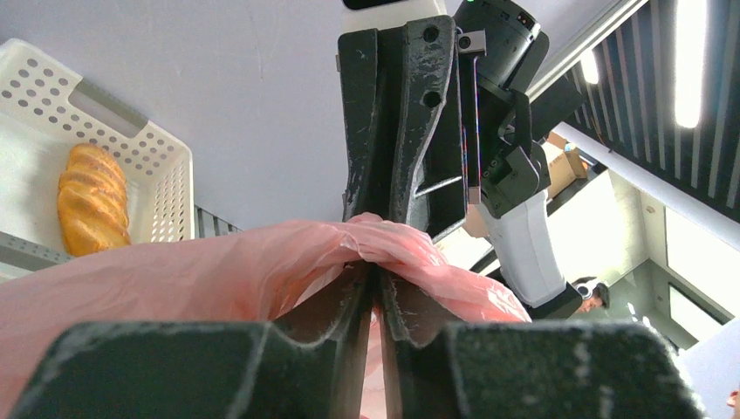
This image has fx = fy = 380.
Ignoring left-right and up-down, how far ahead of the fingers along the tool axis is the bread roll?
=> 17.7 cm
